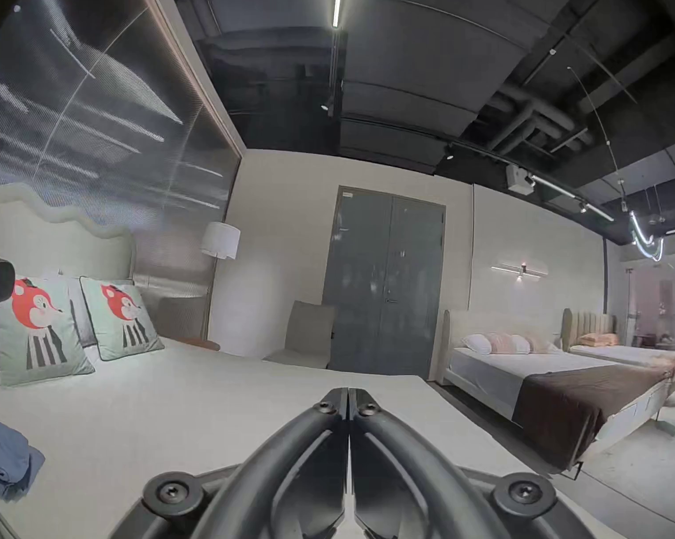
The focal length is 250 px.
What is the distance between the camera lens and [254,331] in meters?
2.808

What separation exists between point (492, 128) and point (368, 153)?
1.956 meters

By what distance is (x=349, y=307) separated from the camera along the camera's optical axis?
295.4 centimetres

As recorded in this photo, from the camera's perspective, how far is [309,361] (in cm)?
174.9

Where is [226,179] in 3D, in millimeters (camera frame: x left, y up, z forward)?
(1406, 1136, 2858)

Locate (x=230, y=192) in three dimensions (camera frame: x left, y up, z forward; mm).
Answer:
(1407, 1018, 3032)

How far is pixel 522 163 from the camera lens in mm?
2377

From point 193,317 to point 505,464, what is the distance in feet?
9.310

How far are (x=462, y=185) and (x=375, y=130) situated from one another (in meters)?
1.564

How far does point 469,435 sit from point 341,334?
2333 millimetres

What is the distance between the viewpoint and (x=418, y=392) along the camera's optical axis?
106.6 cm

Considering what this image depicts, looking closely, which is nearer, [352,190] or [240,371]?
[240,371]

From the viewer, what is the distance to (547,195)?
3177 mm

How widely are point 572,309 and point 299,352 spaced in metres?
4.449

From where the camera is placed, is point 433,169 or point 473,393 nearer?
point 473,393

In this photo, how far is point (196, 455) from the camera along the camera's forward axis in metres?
0.404

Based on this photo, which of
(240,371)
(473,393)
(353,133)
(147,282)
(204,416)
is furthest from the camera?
(353,133)

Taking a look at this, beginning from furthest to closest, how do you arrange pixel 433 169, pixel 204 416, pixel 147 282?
pixel 433 169
pixel 147 282
pixel 204 416

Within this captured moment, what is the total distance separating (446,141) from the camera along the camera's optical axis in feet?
7.938

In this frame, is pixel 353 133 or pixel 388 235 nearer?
pixel 353 133

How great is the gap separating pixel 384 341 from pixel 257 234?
203.3 cm

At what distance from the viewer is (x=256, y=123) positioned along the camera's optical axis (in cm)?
327.1

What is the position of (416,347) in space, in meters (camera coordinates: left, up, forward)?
(-0.982, -0.969, 2.930)
